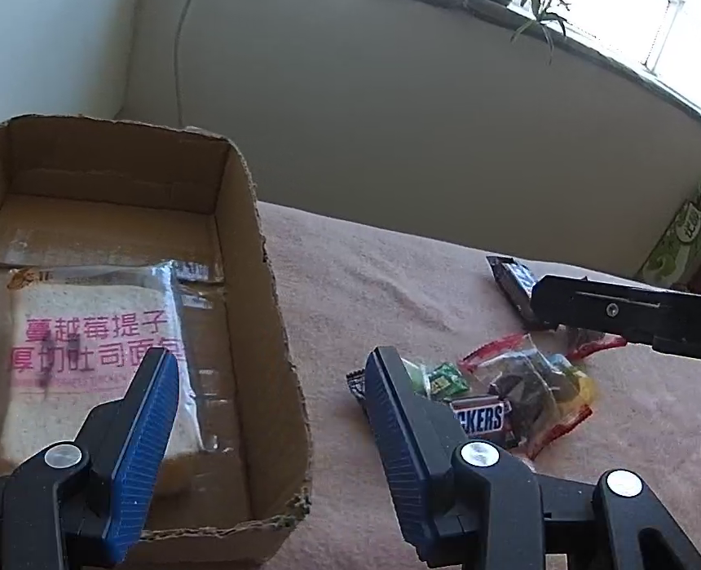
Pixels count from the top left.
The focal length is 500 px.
the surface at x=123, y=41 vs the surface at x=2, y=404 nearer:
The surface at x=2, y=404
shallower of the surface at x=433, y=39 and the surface at x=398, y=207:
The surface at x=433, y=39
pixel of the open brown cardboard box:
x=275, y=333
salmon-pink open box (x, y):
No salmon-pink open box in this image
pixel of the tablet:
Not in this picture
